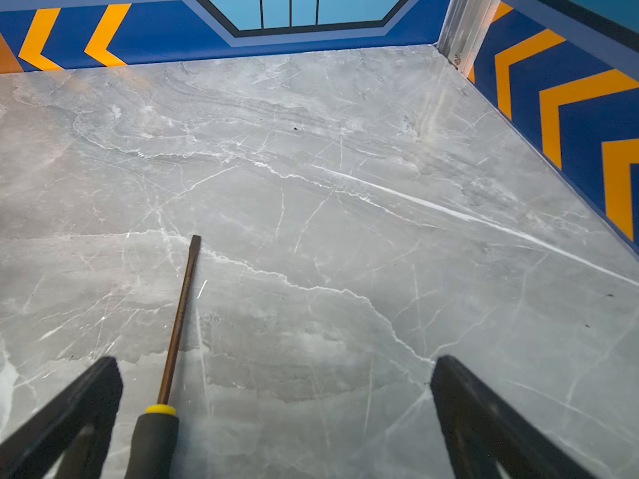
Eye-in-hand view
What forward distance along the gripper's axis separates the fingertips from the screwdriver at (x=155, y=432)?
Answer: 1.4 centimetres.
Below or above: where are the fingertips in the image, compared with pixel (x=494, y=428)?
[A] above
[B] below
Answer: A
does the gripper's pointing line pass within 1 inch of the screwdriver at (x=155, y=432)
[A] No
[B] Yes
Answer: A
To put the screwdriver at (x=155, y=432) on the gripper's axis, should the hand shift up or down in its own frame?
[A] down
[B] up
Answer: A
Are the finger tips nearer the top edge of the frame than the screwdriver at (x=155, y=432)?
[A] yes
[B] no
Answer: A
